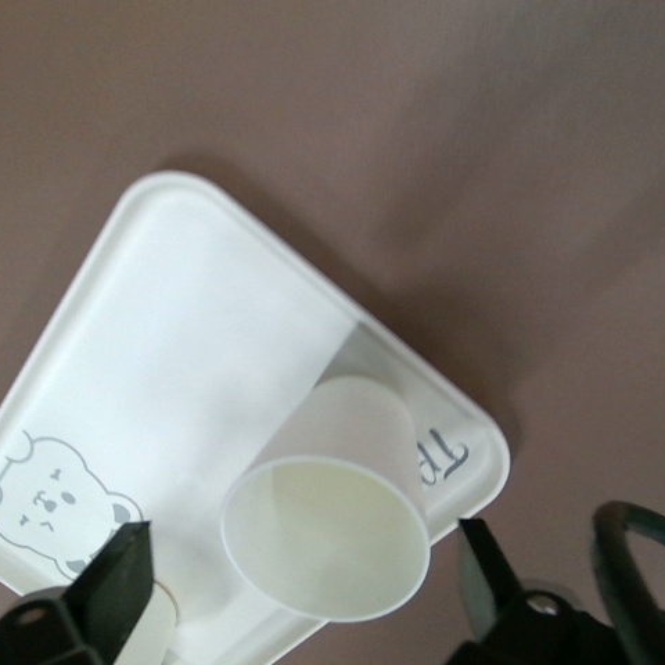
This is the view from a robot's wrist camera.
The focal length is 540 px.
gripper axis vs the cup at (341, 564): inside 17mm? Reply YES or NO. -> NO
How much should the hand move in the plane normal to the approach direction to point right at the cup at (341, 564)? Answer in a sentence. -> It's 0.012m to the right and 0.034m down in the gripper's frame.
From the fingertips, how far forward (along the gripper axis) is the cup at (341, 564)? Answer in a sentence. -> In the gripper's forward direction, the gap from the tips to the cup at (341, 564) measures 0.040m.
